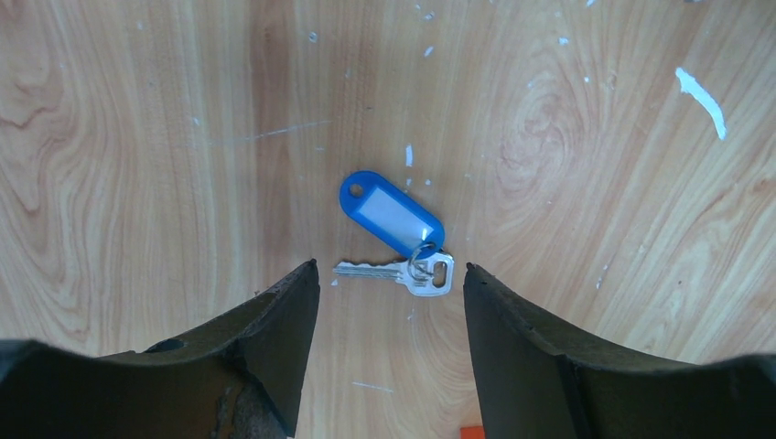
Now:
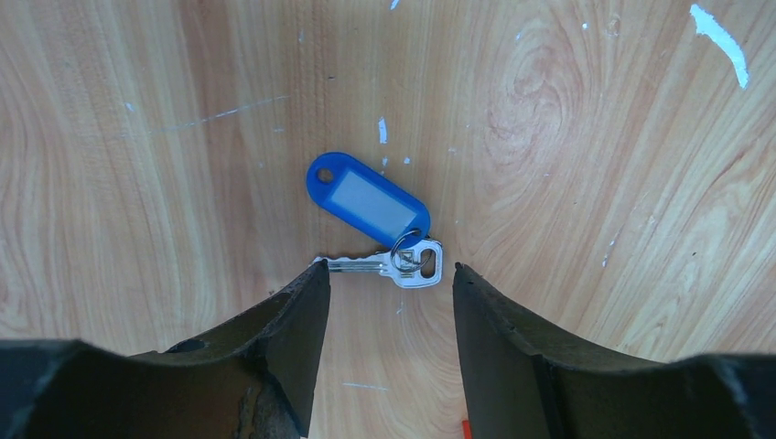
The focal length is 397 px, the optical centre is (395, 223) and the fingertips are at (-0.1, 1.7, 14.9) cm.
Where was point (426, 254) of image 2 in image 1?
[438, 266]
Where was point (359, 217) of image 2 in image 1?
[382, 228]
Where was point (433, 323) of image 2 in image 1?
[440, 330]
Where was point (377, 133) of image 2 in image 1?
[404, 157]
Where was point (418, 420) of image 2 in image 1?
[419, 424]
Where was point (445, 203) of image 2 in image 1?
[458, 222]
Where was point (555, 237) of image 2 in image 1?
[554, 258]
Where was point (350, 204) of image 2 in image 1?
[376, 217]
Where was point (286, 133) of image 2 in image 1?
[326, 151]
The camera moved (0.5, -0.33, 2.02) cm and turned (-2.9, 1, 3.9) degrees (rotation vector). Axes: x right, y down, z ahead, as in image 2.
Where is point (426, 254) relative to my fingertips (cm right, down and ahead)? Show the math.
Same point in image 1: (438, 266)
Lens distortion: small
With the camera's turn undone = (438, 266) rotated by (2.9, -1, -3.9) degrees = (433, 243)
Shift in y = 243 - 254 = -11 px
Pixels from centre = 243 - 223 = 20 px
Depth = (focal length * move down - pixels from centre * move ahead) / shift = (397 * (-0.33) - 20 * 2.02) / (-11) = (-131.01 - 40.4) / (-11) = -171.41 / (-11) = 15.6 cm
Right of the camera = (x - centre x) * depth / focal length = (426 - 395) * 15.6 / 397 = 1.2 cm
Down from the camera = (y - centre y) * depth / focal length = (254 - 223) * 15.6 / 397 = 1.2 cm
Offset = (right, down, depth) - fingertips = (1.2, 1.2, 15.6) - (-0.1, 1.7, 14.9) = (1.3, -0.5, 0.7) cm
Would the fingertips close on that exact spot? maybe
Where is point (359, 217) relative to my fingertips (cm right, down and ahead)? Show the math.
Same point in image 1: (382, 228)
Lens distortion: small
With the camera's turn undone = (382, 228) rotated by (2.9, -1, -3.9) degrees = (375, 209)
Shift in x = 375 - 359 = 16 px
Pixels from centre = 375 - 395 = -20 px
Depth = (focal length * move right - pixels from centre * move ahead) / shift = (397 * 0.5 - (-20) * 2.02) / 16 = (198.5 - (-40.4)) / 16 = 238.9 / 16 = 14.9 cm
Right of the camera = (x - centre x) * depth / focal length = (359 - 395) * 14.9 / 397 = -1.4 cm
Down from the camera = (y - centre y) * depth / focal length = (217 - 223) * 14.9 / 397 = -0.2 cm
Offset = (right, down, depth) - fingertips = (-1.4, -0.2, 14.9) - (-0.1, 1.7, 14.9) = (-1.3, -1.9, 0.0) cm
Would the fingertips close on that exact spot? no
